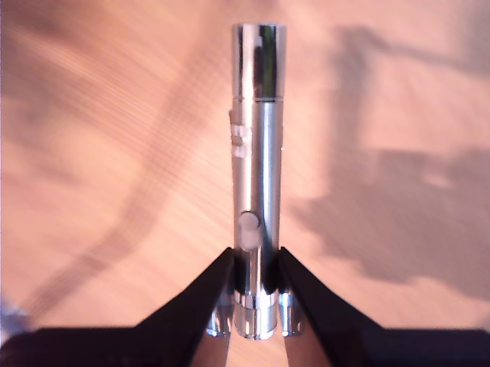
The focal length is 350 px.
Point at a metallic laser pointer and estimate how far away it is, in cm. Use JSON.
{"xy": [259, 43], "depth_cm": 9.2}
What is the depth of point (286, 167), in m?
0.175
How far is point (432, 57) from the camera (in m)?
0.142
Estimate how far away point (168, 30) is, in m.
0.178
